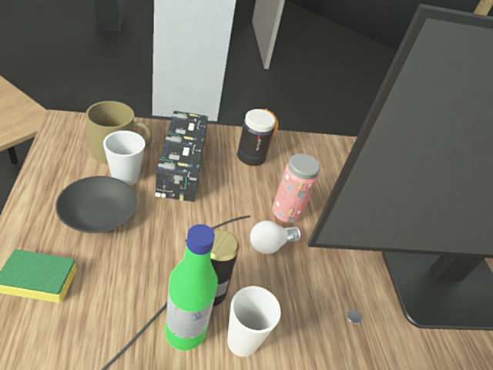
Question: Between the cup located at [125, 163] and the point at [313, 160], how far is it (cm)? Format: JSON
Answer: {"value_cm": 34.3}

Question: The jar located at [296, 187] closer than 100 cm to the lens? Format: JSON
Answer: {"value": true}

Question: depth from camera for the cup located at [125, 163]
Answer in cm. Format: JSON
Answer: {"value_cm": 72.3}

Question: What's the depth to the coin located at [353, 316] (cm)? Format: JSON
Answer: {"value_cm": 65.8}

